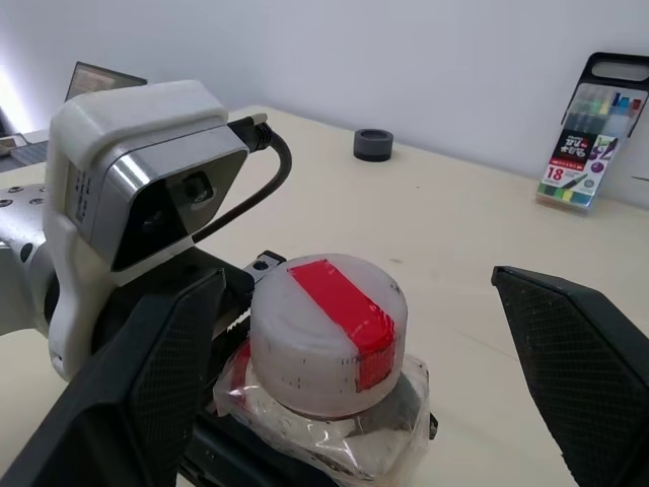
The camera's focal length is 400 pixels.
Operator: How far back from the lens is point x=91, y=210 in centimetres? Roughly is fine.
Robot: 11 cm
Operator: How far away from the viewer does point x=187, y=176 sit in centimetres? Roughly is fine.
Robot: 11 cm
Operator: Estimate the camera's range to point x=528, y=345. Use centimetres. Roughly is fine.
Robot: 9 cm
